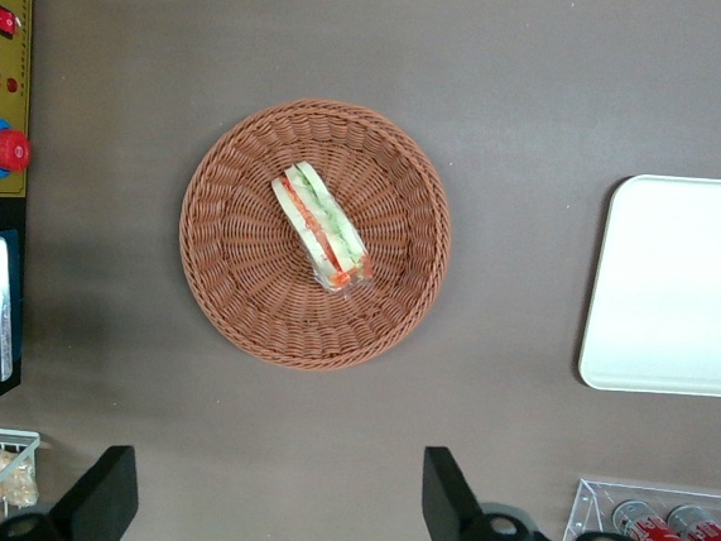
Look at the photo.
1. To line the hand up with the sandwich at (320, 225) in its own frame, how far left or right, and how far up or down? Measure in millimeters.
right 14 and up 68
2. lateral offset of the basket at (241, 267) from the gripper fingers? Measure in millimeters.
left 78
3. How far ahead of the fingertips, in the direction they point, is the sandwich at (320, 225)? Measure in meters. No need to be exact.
0.34
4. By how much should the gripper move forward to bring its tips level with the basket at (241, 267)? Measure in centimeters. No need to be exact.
43
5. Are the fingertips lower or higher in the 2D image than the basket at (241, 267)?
lower
